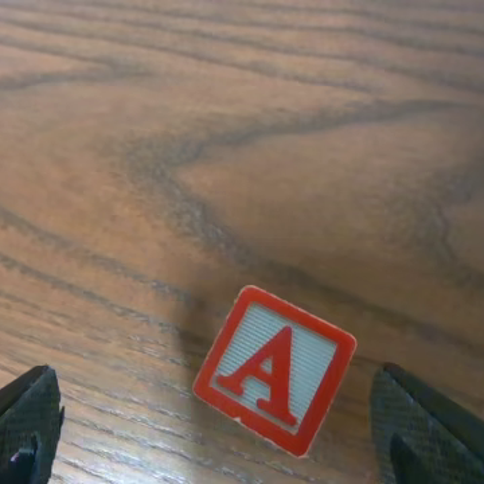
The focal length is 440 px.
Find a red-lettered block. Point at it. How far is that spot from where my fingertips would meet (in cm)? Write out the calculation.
Where the fingertips would meet: pixel (207, 400), depth ≈ 9.5 cm
Red-lettered block: pixel (276, 363), depth ≈ 9.7 cm
Forward = object depth − fingertip depth = 9.7 − 9.5 = 0.2 cm
Right of the fingertips ≈ 1.5 cm
Down from the fingertips ≈ -0.7 cm
Straight-line distance = √(forward² + right² + down²) = √(0.2² + 1.5² + (-0.7)²) = 1.7 cm
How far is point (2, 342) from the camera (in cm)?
15.0
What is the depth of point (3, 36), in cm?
19.2
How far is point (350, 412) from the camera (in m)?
0.123
